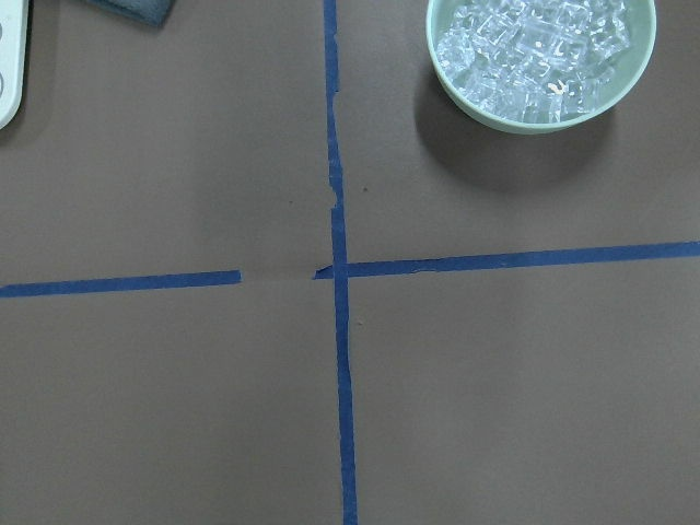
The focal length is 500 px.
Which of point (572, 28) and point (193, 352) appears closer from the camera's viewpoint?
point (572, 28)

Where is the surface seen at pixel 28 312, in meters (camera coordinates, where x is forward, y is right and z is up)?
(0.378, -0.241, -0.039)

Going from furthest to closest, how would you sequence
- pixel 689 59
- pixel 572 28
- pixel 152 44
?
pixel 152 44
pixel 689 59
pixel 572 28

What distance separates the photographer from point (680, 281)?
33.5 centimetres

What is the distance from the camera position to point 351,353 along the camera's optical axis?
351 millimetres

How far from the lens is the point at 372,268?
1.167ft

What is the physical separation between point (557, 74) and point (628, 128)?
0.071 metres

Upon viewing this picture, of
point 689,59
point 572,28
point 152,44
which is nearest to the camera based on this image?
point 572,28

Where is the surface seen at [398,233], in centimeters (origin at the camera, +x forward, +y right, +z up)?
(35.6, 3.4, 1.9)

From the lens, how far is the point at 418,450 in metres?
0.341

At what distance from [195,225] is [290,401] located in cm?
14.5

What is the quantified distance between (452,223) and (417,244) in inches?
1.12

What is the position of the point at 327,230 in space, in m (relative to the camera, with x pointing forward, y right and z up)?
(0.361, -0.016, 0.022)

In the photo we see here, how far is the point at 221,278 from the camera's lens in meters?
0.366

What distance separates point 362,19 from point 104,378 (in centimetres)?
32.6

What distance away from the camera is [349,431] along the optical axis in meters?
0.346

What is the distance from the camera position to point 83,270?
14.83 inches

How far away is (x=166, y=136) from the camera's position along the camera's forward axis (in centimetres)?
38.0

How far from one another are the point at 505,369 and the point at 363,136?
0.191m

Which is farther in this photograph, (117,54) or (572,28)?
(117,54)

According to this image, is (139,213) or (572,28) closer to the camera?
(572,28)

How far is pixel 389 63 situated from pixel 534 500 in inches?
12.49

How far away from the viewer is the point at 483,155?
1.166 ft
